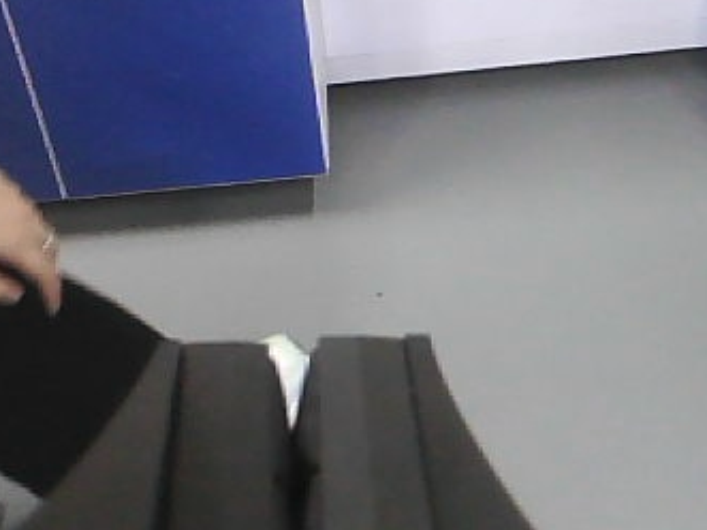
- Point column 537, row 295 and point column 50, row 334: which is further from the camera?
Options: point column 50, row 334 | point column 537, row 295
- point column 537, row 295
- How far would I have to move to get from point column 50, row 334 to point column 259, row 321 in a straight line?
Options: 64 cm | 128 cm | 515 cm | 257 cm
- 64 cm
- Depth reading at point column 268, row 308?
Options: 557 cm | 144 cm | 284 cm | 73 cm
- 144 cm
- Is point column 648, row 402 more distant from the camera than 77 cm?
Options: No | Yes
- Yes
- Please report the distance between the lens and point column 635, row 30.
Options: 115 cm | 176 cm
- 176 cm
